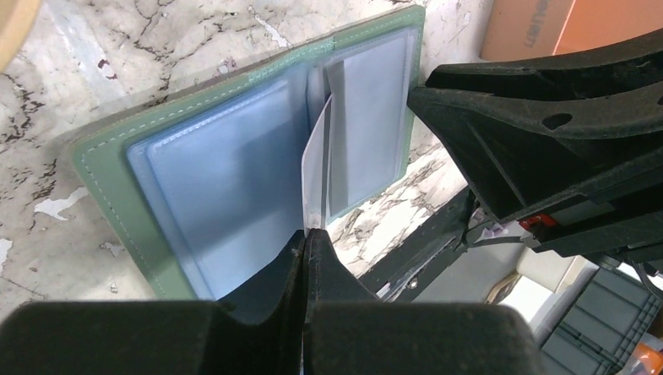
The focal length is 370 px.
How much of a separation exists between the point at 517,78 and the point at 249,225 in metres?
0.136

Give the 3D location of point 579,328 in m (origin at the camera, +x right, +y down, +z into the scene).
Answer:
(1.490, 0.844, 2.189)

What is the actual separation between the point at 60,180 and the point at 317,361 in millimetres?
111

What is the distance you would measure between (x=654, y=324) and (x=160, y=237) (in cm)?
302.2

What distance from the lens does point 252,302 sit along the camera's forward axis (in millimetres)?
75

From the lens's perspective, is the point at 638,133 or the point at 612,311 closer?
the point at 638,133

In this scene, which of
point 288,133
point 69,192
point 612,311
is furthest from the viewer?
point 612,311

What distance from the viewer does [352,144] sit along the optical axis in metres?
0.178

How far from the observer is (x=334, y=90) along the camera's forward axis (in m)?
0.154

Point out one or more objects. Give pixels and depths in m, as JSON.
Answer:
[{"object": "pale credit card", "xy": [316, 174], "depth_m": 0.155}]

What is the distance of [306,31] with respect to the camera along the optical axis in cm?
13.9

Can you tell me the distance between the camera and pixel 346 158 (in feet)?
0.592

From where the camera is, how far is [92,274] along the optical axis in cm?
12.8

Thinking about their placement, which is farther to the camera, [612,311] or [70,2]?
[612,311]

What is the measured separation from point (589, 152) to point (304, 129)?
10.6 cm

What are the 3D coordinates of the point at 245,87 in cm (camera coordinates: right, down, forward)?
(-3.0, -3.5, 12.8)

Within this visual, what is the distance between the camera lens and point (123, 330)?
0.032m

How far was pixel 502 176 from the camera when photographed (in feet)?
0.547
